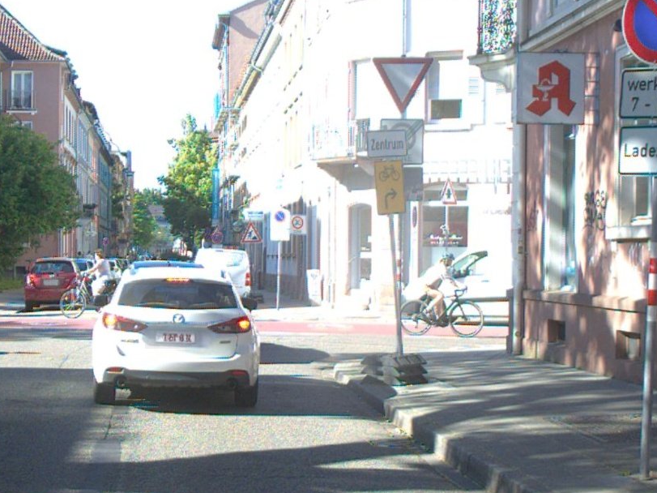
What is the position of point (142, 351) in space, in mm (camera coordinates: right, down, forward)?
(-1937, 1044, 13485)

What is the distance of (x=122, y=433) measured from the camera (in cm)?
1187

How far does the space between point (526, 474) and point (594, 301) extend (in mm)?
7221

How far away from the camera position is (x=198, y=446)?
11186 mm

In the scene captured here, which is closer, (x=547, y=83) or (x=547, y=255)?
(x=547, y=83)

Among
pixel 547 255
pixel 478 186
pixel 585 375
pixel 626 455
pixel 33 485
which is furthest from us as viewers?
pixel 478 186

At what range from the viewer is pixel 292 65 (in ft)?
175

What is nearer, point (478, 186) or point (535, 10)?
point (535, 10)

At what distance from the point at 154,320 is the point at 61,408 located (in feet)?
4.62

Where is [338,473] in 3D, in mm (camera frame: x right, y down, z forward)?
(73, 1654, 10009)

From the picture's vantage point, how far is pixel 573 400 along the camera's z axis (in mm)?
13199

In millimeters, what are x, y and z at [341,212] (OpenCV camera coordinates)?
(366, -966, 39514)

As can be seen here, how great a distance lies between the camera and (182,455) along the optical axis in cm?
1059

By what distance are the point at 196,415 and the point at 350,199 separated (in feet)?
85.5

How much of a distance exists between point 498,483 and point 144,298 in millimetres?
5240

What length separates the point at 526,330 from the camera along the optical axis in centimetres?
1926

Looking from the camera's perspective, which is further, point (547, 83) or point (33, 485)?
point (547, 83)

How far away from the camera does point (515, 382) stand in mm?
15251

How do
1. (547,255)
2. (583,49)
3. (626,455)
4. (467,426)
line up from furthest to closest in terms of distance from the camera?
(547,255) > (583,49) > (467,426) > (626,455)

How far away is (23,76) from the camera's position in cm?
7618

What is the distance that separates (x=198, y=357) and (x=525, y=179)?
7.40m

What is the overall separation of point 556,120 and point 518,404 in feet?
14.0

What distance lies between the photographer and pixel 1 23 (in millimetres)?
77815
